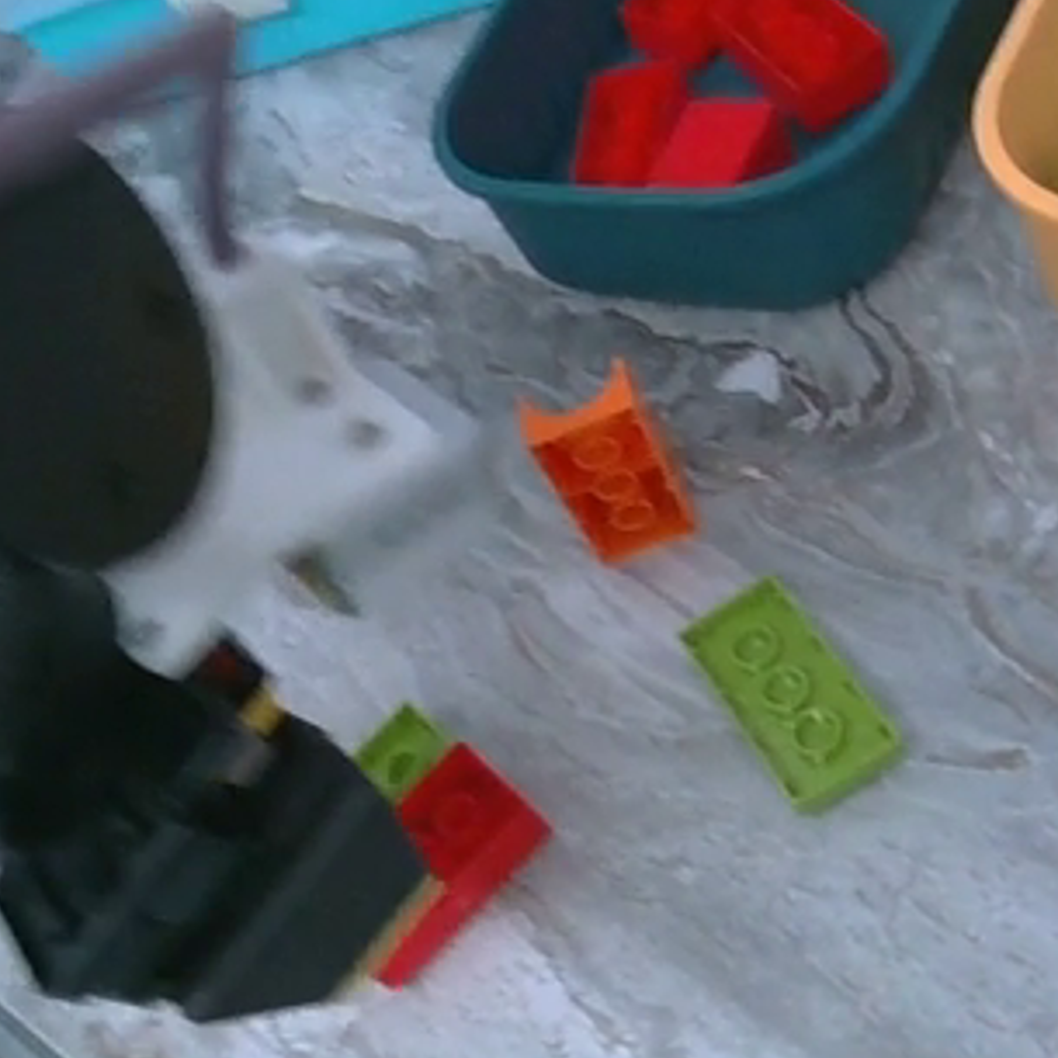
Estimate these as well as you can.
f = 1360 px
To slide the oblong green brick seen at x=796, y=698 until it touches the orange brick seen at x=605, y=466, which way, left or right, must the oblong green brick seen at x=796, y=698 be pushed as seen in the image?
Left
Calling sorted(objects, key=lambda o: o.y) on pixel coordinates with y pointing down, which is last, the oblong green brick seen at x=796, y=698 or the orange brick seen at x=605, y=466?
The oblong green brick
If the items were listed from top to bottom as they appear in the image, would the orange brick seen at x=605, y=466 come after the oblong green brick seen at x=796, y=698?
No
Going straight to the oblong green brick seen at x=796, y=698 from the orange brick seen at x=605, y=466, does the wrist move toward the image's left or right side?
Right
